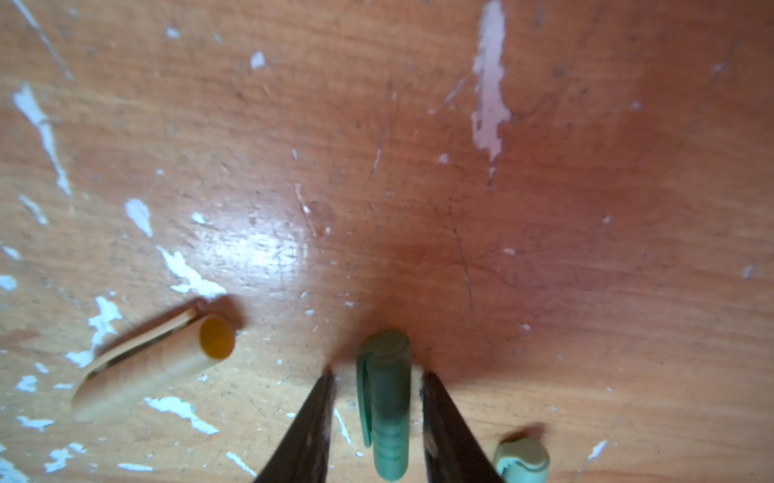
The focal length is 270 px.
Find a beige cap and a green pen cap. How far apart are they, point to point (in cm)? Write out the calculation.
Beige cap: pixel (159, 367), depth ~ 7.7 cm
Green pen cap: pixel (387, 417), depth ~ 8.7 cm
Gap in the image plane ~ 6.8 cm
Depth gap = 8.7 - 7.7 = 1.0 cm
Straight-line distance = sqrt(gap in the image plane**2 + depth gap**2) = sqrt(6.8**2 + 1.0**2) = 6.9 cm
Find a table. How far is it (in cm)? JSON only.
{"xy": [418, 167], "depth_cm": 6.6}
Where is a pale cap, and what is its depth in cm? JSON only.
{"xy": [523, 460], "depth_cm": 10.0}
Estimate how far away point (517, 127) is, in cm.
6.2
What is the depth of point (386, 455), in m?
0.09
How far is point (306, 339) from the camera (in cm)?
8.8
